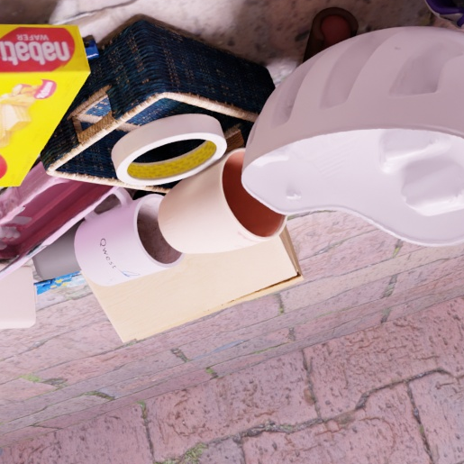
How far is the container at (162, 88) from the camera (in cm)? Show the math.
Edge pixels: (171, 28), (89, 182)
Physical span: about 15.3 cm
Span in the image = sqrt((171 - 89)^2 + (182 - 28)^2) = 174 px
Focal length: about 830 px
Depth = focal length * physical span / span in the image = 830 * 15.3 / 174 = 73.0 cm
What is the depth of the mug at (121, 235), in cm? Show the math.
Edge pixels: (77, 261), (161, 233)
Physical span: about 9.8 cm
Span in the image = sqrt((161 - 77)^2 + (261 - 233)^2) = 89 px
Depth = focal length * physical span / span in the image = 830 * 9.8 / 89 = 91.4 cm
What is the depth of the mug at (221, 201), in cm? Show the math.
Edge pixels: (157, 212), (285, 219)
Physical span: about 11.8 cm
Span in the image = sqrt((285 - 157)^2 + (219 - 212)^2) = 128 px
Depth = focal length * physical span / span in the image = 830 * 11.8 / 128 = 76.5 cm
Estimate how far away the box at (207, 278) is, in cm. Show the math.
Edge pixels: (104, 313), (297, 261)
Physical span: about 26.3 cm
Span in the image = sqrt((297 - 104)^2 + (313 - 261)^2) = 200 px
Depth = focal length * physical span / span in the image = 830 * 26.3 / 200 = 109.1 cm
